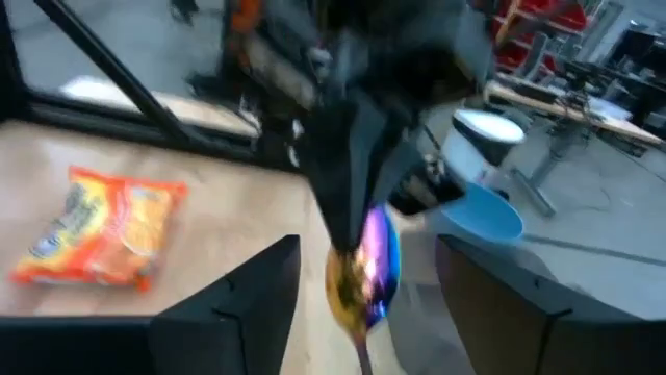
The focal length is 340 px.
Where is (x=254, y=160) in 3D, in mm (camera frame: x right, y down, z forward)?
(-129, -45, 537)

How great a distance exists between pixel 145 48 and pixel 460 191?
3.23 m

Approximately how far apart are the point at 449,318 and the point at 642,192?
4573 millimetres

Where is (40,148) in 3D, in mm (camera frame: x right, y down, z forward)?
(-387, -53, 435)

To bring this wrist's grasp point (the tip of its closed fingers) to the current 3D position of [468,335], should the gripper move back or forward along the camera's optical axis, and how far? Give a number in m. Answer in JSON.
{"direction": "back", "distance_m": 0.024}

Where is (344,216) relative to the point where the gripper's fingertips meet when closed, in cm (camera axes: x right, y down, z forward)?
(-0.6, -0.5, 5.5)

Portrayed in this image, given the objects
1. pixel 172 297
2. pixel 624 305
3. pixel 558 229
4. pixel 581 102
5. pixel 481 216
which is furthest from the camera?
pixel 558 229

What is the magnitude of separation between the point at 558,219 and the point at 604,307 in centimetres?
305.4

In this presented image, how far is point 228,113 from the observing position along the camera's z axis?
640mm

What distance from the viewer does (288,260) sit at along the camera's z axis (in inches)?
3.44

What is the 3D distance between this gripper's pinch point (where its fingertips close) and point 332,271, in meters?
0.06

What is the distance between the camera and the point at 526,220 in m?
2.45

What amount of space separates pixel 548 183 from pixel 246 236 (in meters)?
3.43

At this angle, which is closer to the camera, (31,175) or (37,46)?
(31,175)

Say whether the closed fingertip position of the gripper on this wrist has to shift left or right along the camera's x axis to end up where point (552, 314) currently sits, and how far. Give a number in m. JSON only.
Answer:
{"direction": "right", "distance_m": 0.027}

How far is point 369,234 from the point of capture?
162mm

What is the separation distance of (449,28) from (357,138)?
0.08m

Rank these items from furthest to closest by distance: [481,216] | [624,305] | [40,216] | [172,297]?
[624,305] > [481,216] > [40,216] > [172,297]

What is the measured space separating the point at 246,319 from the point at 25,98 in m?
0.59

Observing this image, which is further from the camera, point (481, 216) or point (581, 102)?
point (581, 102)

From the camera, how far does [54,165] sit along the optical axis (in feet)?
1.38

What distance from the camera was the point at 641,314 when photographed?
192.4 centimetres

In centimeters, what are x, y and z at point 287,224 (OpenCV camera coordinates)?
(-6.4, 4.8, 45.5)

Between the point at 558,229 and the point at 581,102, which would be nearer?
the point at 581,102

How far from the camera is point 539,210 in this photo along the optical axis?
262.4cm

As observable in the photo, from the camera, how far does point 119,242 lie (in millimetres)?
316

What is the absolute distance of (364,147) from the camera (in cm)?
18.2
